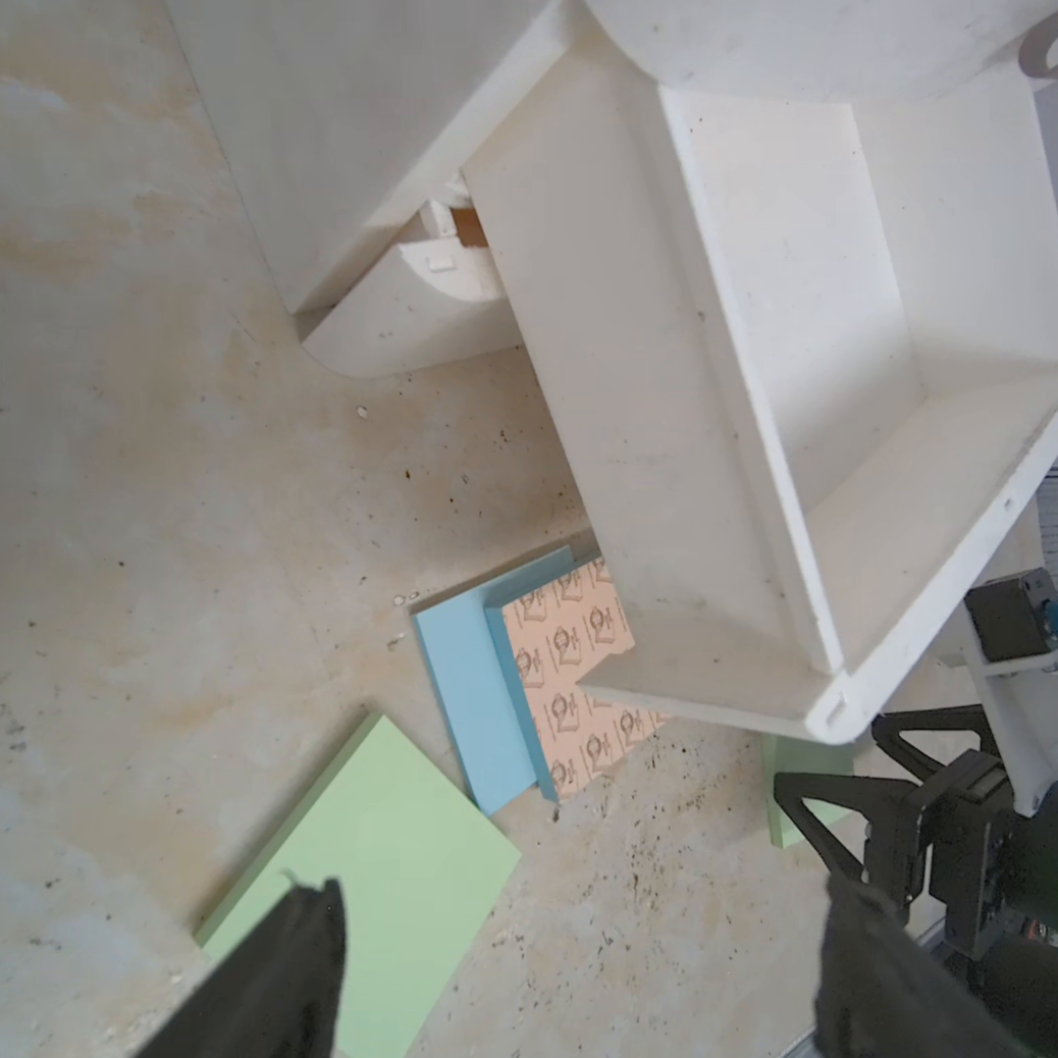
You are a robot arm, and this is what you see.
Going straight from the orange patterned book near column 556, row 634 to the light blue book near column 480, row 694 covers 3.6 centimeters.
